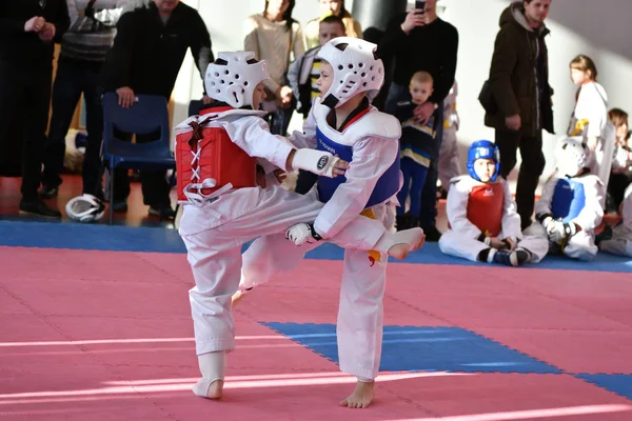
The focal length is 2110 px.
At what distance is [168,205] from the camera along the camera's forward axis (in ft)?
57.5

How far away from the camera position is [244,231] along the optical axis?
7969 millimetres

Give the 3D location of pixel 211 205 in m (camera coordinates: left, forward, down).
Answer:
(0.39, 7.91, -0.02)

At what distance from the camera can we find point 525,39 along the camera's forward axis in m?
17.9

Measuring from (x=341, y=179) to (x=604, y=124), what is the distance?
481 inches

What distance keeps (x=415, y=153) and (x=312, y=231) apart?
920 cm

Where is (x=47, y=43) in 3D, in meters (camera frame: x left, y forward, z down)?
(2.00, 15.74, -1.25)

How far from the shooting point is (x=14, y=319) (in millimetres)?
9945

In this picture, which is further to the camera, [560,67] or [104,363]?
[560,67]

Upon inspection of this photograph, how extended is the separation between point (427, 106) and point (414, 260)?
1.63 m

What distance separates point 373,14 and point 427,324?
899 centimetres

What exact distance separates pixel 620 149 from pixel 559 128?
5191 mm

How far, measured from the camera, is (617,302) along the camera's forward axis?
14086 millimetres

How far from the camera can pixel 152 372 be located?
862 cm

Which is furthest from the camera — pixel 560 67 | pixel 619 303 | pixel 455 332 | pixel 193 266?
pixel 560 67

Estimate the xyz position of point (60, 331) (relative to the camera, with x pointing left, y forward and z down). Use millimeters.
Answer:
(1177, 9703, 556)

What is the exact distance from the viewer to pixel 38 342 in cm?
920

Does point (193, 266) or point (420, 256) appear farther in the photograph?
point (420, 256)

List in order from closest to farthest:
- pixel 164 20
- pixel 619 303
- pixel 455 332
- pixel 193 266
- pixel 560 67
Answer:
1. pixel 193 266
2. pixel 455 332
3. pixel 619 303
4. pixel 164 20
5. pixel 560 67

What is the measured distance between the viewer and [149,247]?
14562mm

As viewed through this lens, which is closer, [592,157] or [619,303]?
[619,303]

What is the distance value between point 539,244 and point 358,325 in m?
8.91

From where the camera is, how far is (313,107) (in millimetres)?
8352
